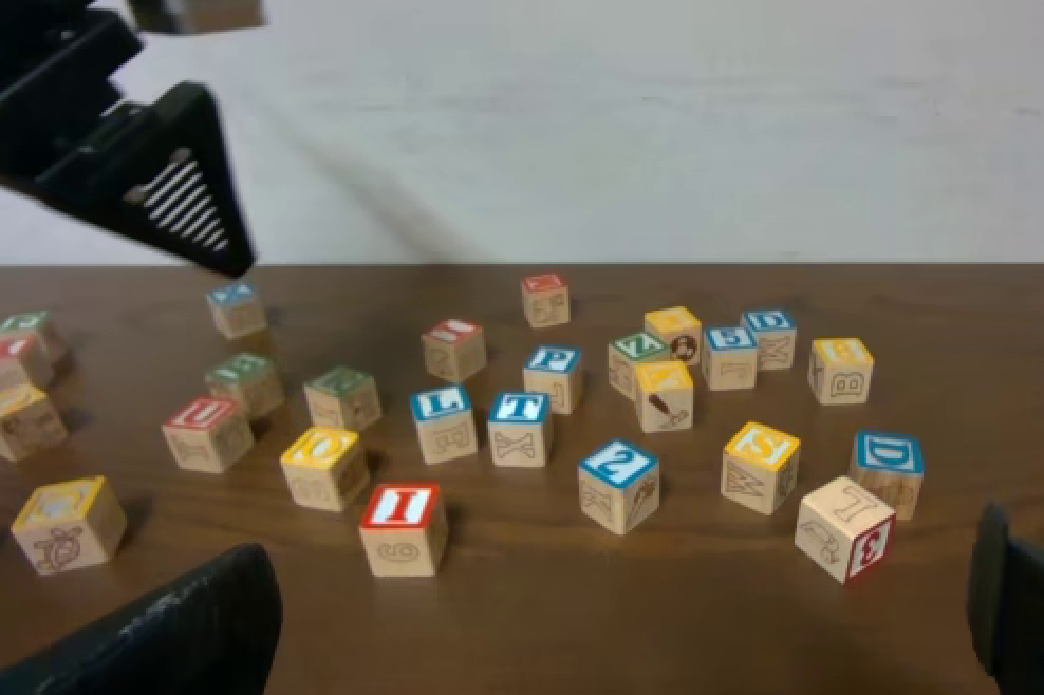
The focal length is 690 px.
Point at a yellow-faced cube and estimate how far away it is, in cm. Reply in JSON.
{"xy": [322, 459], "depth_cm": 34.3}
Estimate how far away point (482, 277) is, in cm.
60.6
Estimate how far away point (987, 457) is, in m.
0.38
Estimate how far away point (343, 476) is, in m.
0.35
